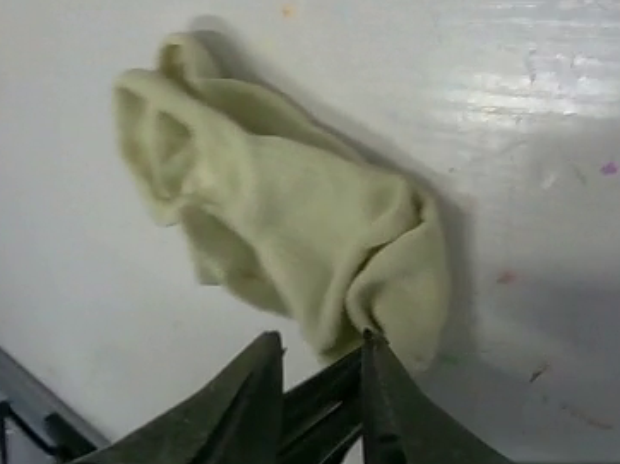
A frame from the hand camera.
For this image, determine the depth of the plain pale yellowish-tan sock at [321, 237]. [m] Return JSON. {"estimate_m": 0.200}
